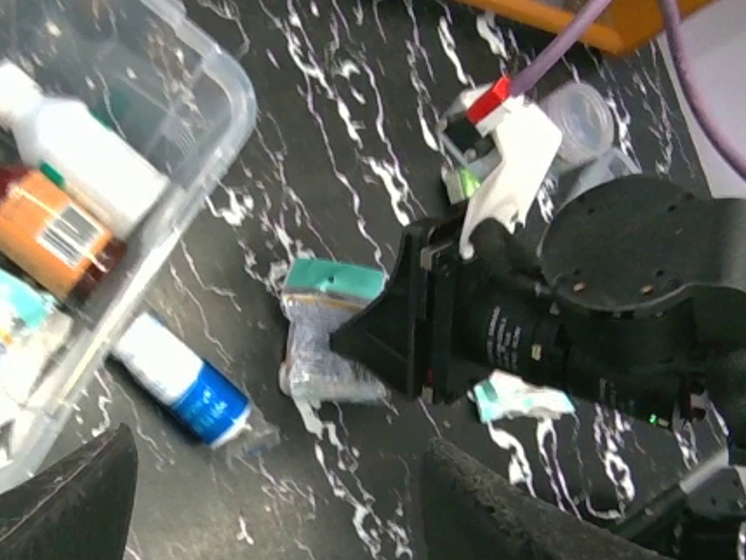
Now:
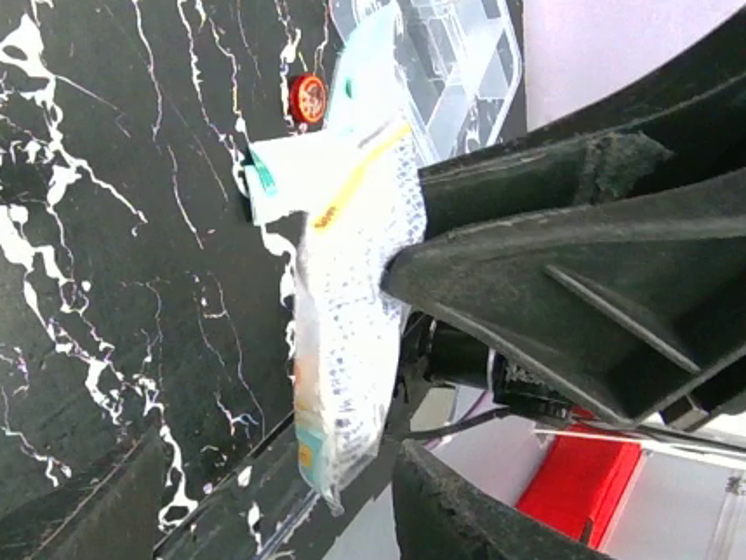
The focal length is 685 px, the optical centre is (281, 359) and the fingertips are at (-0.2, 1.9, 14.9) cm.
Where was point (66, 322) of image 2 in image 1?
[342, 476]
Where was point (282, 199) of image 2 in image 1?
[502, 403]
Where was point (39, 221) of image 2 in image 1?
[327, 408]
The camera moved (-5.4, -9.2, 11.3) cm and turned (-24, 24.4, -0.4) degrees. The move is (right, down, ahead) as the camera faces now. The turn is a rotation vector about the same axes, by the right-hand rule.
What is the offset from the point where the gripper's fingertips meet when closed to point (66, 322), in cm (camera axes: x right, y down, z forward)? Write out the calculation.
In image 1: (342, 476)
Lens distortion: small
Without the rotation = (342, 476) rotated by (24, -24.4, 0.4) degrees = (35, 177)
Parallax in y = 177 - 322 = -145 px
Pixels from centre = 177 - 359 = -182 px
Depth = (focal length * move down - pixels from centre * move ahead) / parallax = (685 * (-9.2) - (-182) * 11.3) / (-145) = (-6302 - (-2056.6)) / (-145) = -4245.4 / (-145) = 29.3 cm
Right of the camera = (x - centre x) * depth / focal length = (66 - 281) * 29.3 / 685 = -9.2 cm
Down from the camera = (y - centre y) * depth / focal length = (322 - 359) * 29.3 / 685 = -1.6 cm
From the fingertips = (right, down, depth) - fingertips = (-9.2, -1.6, 29.3) - (-0.2, 1.9, 14.9) = (-9.0, -3.5, 14.4) cm
Between the fingers? no
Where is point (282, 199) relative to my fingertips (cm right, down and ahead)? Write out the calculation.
In image 1: (502, 403)
Lens distortion: small
Without the rotation = (502, 403) rotated by (24, -24.4, 0.4) degrees = (203, 106)
Parallax in y = 106 - 199 = -93 px
Pixels from centre = 106 - 359 = -253 px
Depth = (focal length * move down - pixels from centre * move ahead) / parallax = (685 * (-9.2) - (-253) * 11.3) / (-93) = (-6302 - (-2858.9)) / (-93) = -3443.1 / (-93) = 37.0 cm
Right of the camera = (x - centre x) * depth / focal length = (282 - 281) * 37.0 / 685 = 0.1 cm
Down from the camera = (y - centre y) * depth / focal length = (199 - 359) * 37.0 / 685 = -8.6 cm
From the fingertips = (right, down, depth) - fingertips = (0.1, -8.6, 37.0) - (-0.2, 1.9, 14.9) = (0.3, -10.5, 22.1) cm
Between the fingers? no
